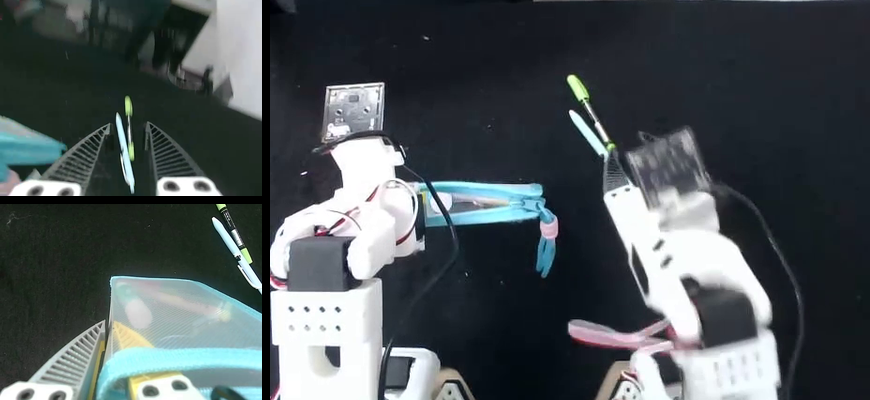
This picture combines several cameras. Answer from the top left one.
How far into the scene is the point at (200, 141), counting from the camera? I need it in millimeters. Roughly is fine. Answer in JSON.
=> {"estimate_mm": 384}
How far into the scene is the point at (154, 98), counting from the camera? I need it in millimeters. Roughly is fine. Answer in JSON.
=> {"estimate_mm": 442}
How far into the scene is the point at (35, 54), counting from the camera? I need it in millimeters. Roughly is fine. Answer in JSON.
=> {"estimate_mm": 458}
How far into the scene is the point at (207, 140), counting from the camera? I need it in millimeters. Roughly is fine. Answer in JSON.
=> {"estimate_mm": 389}
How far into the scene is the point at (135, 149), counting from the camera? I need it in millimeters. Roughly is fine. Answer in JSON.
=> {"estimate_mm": 363}
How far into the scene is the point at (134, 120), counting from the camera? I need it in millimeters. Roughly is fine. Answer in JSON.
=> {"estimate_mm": 400}
